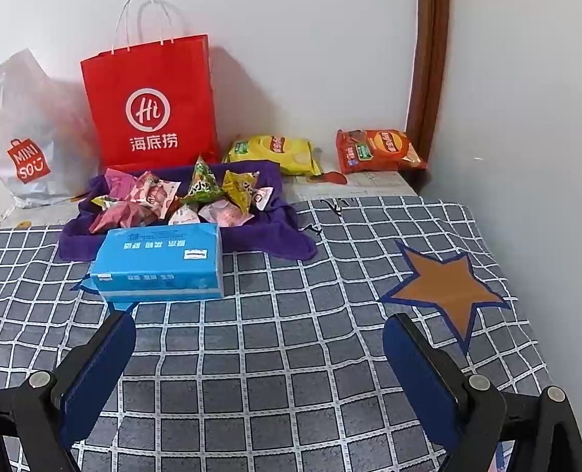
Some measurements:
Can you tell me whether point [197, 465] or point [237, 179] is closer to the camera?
point [197, 465]
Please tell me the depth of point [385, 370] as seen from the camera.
29.0 cm
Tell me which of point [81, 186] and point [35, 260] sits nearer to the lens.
point [35, 260]
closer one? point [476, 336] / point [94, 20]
point [476, 336]
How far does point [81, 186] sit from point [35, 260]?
21.1 cm
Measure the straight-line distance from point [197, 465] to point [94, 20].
73.7 cm
